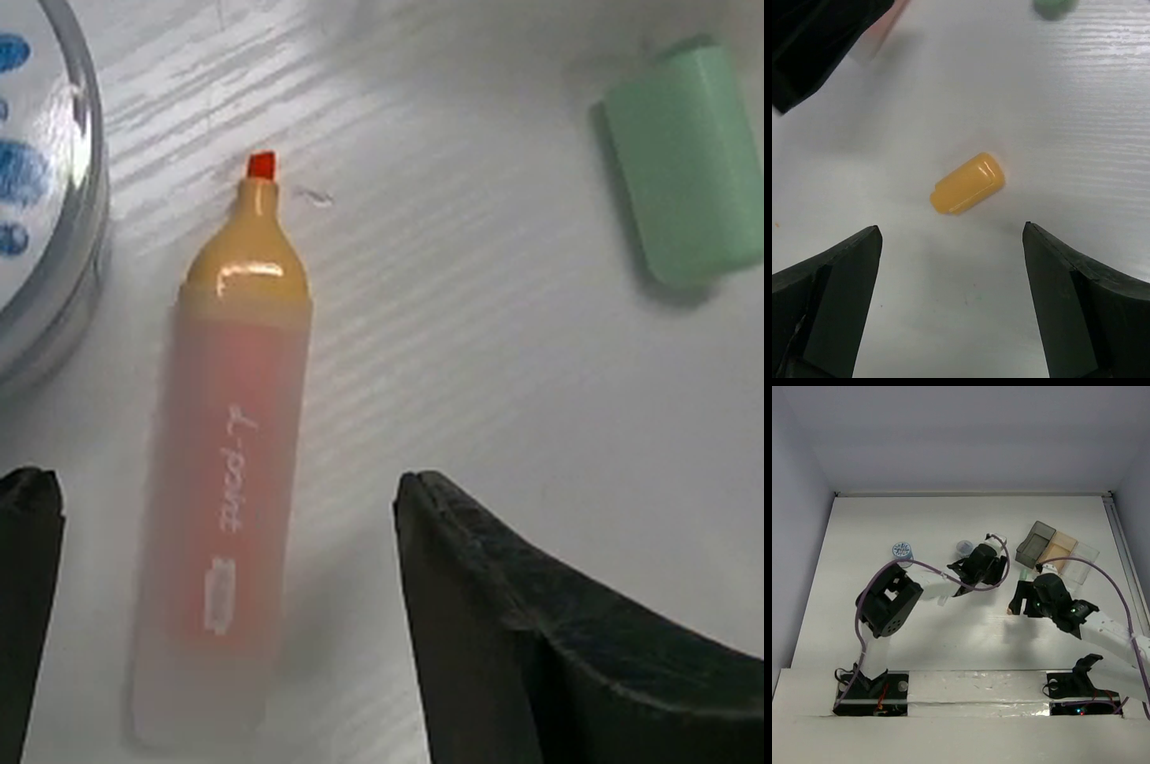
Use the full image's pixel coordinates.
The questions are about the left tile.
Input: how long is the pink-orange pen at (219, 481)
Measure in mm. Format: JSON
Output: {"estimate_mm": 106}
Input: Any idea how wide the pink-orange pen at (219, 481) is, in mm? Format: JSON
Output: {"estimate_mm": 26}
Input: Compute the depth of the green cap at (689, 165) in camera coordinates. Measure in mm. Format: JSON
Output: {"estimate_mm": 177}
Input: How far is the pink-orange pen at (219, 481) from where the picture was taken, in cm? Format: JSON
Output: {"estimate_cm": 16.7}
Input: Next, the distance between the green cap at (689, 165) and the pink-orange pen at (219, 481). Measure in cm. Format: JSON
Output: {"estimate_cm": 10.1}
